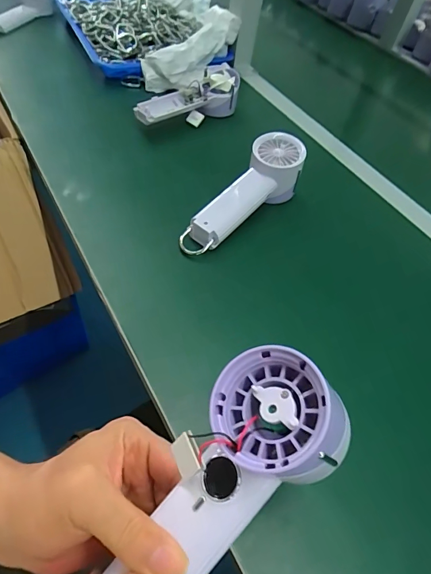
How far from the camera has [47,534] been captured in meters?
0.20

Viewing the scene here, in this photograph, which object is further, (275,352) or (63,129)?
(63,129)

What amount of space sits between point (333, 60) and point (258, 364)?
3.735 feet

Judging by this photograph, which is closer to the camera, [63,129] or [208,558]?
[208,558]

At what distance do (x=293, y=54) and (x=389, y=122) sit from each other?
1.382ft

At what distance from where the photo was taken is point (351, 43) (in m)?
1.00

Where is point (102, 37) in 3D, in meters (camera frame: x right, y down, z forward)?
(-0.199, -0.438, 0.674)

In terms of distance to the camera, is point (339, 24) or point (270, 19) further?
point (270, 19)

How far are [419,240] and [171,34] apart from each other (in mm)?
560

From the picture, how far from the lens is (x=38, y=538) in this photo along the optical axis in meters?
0.20

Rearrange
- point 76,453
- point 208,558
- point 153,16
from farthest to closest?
point 153,16
point 76,453
point 208,558

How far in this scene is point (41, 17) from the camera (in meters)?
0.77

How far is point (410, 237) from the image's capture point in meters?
0.49

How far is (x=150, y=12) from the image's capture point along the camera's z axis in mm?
729

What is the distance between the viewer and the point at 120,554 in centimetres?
18.9

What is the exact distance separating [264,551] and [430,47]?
102.0 centimetres

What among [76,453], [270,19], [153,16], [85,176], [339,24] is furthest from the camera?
[270,19]

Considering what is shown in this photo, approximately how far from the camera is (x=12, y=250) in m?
0.52

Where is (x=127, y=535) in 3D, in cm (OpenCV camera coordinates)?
(-4.4, 12.3, 19.0)

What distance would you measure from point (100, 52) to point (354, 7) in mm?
658

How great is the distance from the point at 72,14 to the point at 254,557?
2.920ft

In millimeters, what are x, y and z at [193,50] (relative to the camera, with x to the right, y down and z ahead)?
(-36, -390, 634)

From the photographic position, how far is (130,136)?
0.54 m
